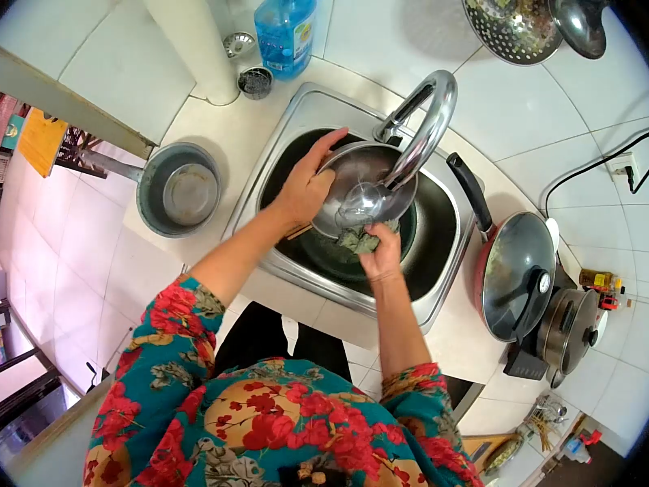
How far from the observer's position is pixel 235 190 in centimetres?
45.3

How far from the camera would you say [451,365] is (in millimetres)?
530

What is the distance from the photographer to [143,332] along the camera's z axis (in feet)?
0.660

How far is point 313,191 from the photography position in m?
0.282

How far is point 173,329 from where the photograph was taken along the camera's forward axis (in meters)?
0.224

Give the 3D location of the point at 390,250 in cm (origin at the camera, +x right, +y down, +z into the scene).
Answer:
(10.3, 1.1, 37.7)

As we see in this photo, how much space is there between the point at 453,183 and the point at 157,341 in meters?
0.610

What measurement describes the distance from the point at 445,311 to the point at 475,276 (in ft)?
0.346

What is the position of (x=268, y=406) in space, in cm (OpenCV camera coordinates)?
(-5.1, 15.7, 19.9)

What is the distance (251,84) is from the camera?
396 mm

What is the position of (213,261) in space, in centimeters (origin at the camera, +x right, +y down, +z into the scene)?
(-12.4, 2.1, 25.9)

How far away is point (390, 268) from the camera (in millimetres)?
388

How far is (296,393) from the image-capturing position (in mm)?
231

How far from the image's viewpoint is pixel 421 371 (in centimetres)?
30.7
